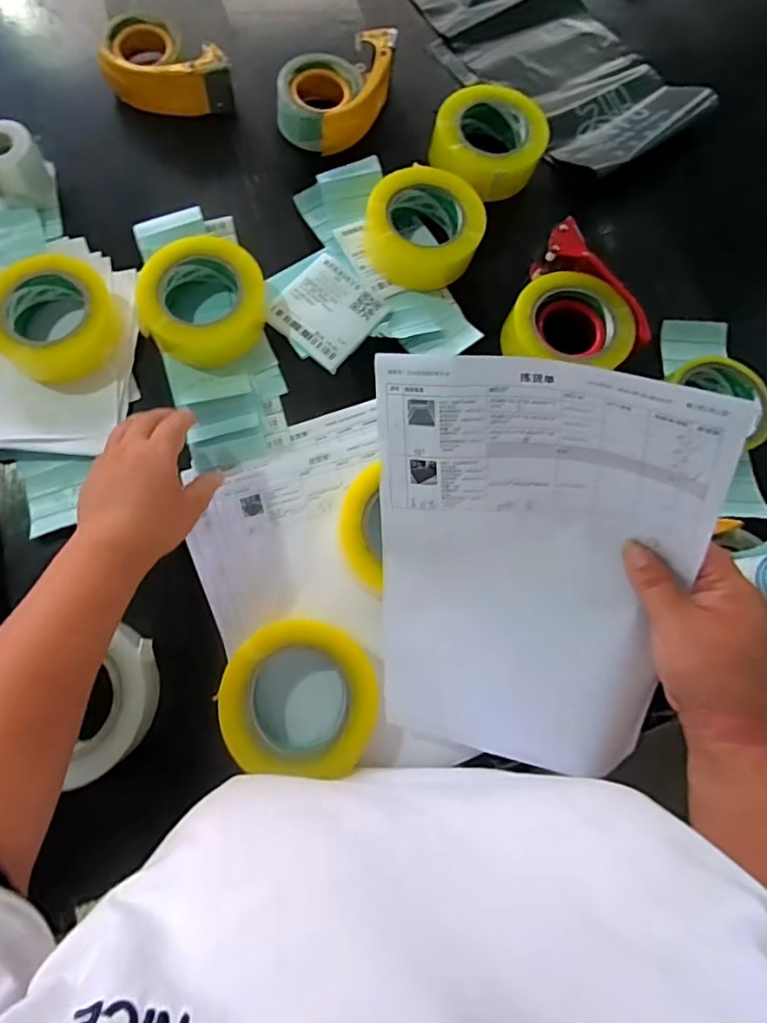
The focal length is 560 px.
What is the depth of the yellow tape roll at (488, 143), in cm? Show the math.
Edges: (441, 104), (535, 169)
Actual size ≈ 14.0 cm
Size in pixels = √((535 − 441)² + (169 − 104)²) = 114 px
Distance from the camera = focal length × actual size ÷ size in pixels = 560 × 14.0 ÷ 114 = 68.8 cm
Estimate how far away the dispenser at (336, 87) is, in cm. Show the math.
Edges: (395, 29), (287, 142)
Actual size ≈ 19.5 cm
Size in pixels = √((395 − 287)² + (142 − 29)²) = 156 px
Distance from the camera = focal length × actual size ÷ size in pixels = 560 × 19.5 ÷ 156 = 70.0 cm
